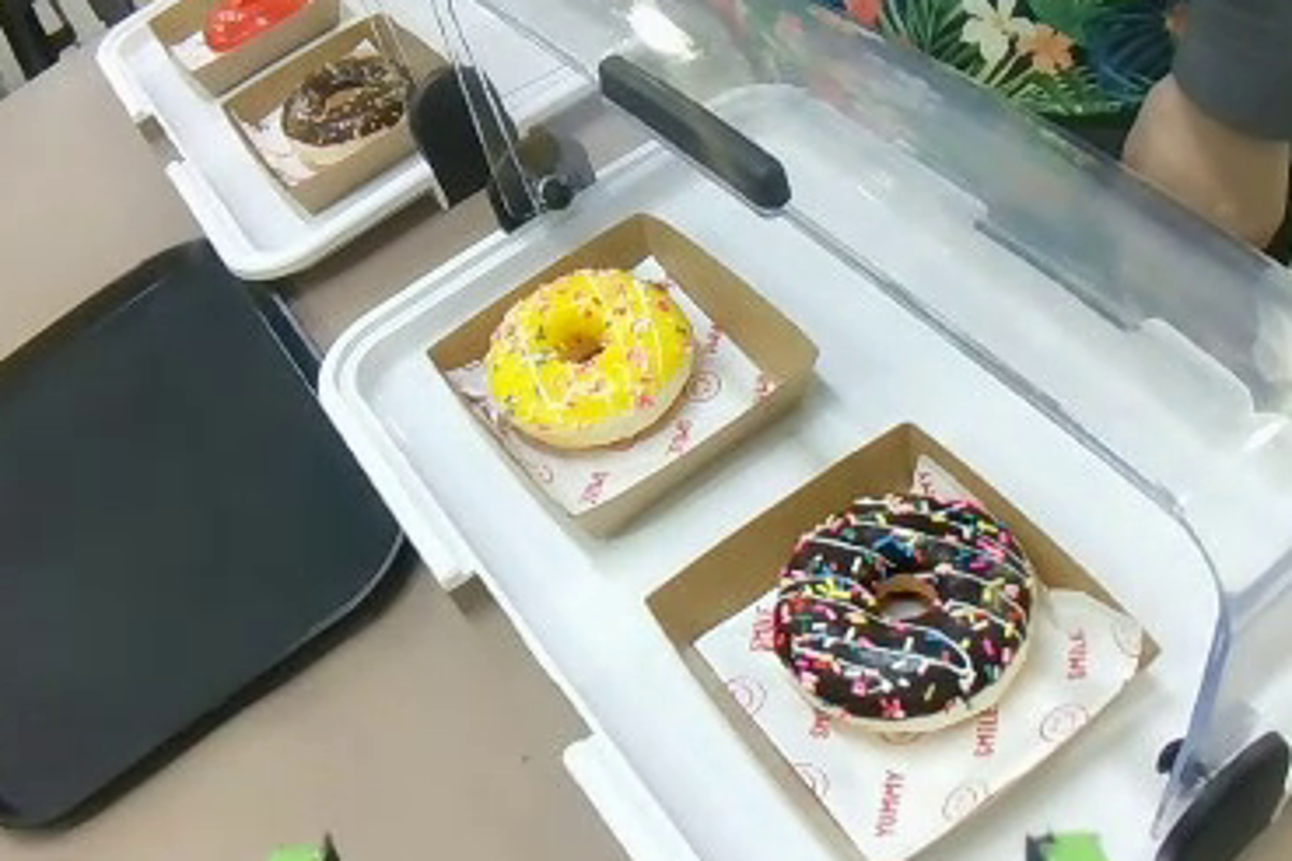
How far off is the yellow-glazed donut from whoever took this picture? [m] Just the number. 0.574
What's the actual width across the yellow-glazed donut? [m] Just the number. 0.093
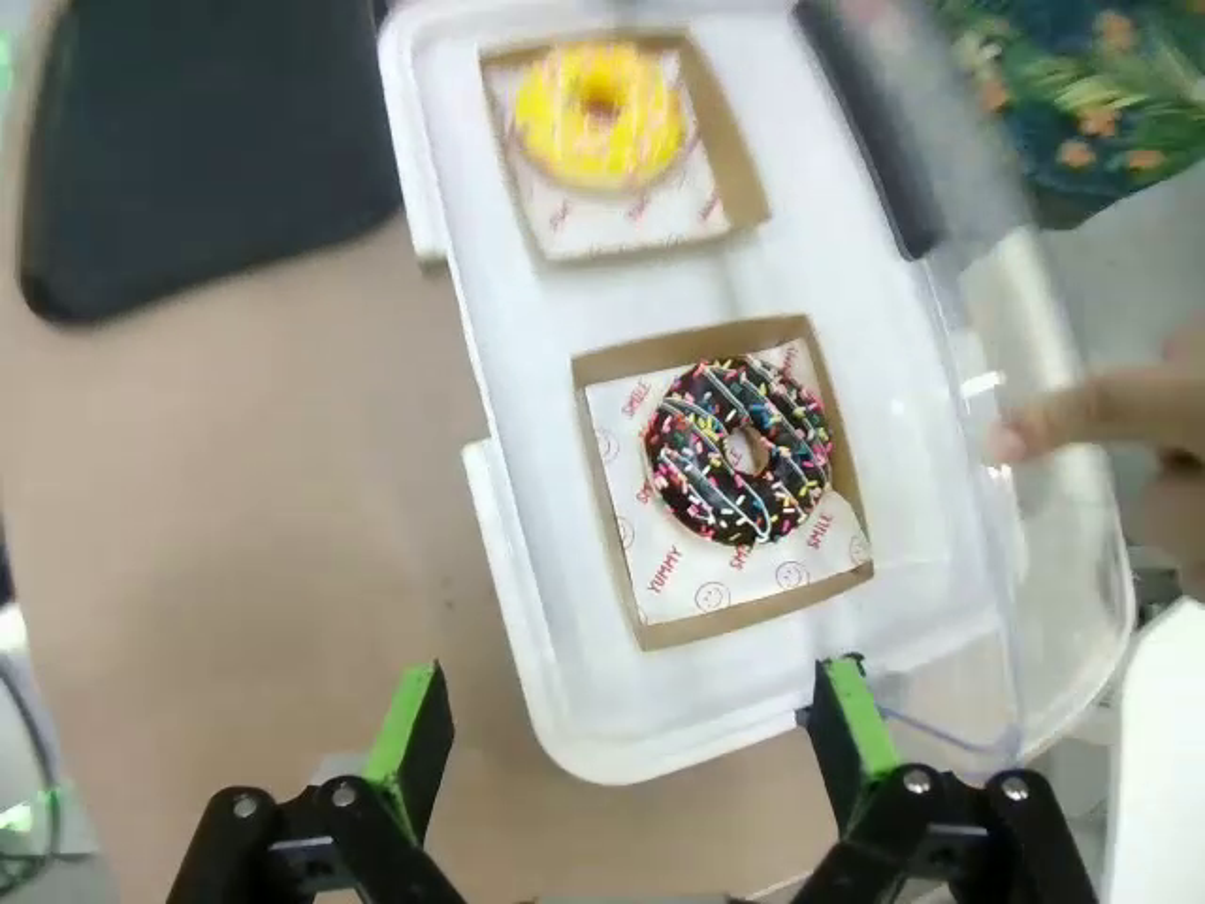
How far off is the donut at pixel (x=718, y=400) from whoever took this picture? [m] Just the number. 0.313
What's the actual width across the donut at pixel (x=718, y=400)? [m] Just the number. 0.088
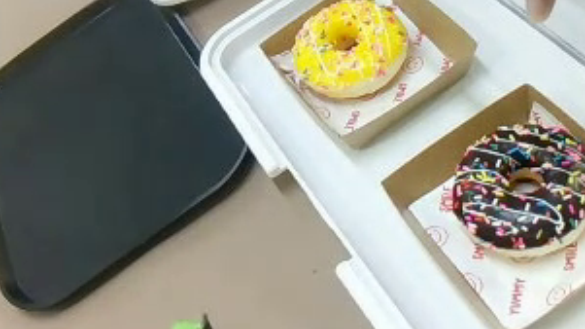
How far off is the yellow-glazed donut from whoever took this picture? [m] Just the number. 0.568
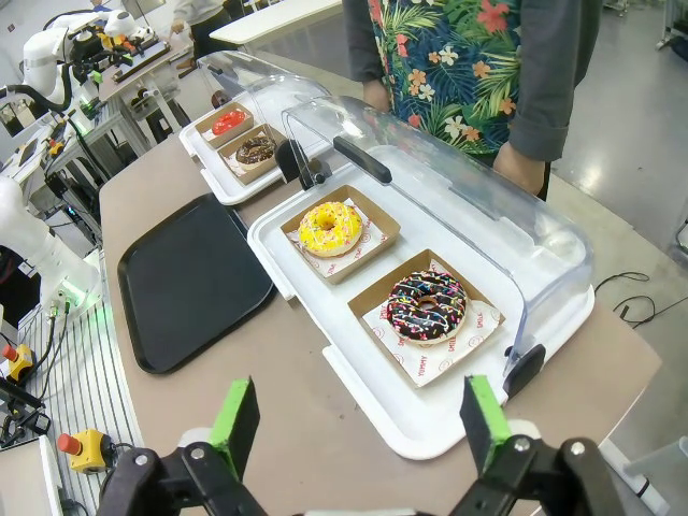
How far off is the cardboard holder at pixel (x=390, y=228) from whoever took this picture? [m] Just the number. 0.537
